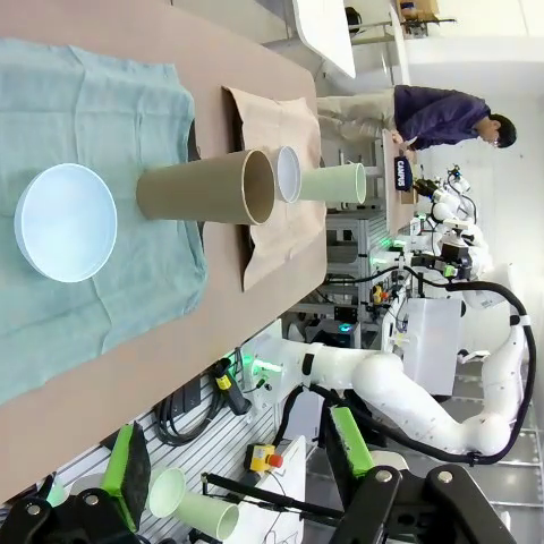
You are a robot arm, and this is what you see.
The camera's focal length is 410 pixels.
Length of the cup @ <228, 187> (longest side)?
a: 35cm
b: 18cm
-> b
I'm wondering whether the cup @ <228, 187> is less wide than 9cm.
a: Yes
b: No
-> a
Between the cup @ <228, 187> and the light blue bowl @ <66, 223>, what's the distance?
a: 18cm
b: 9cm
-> a
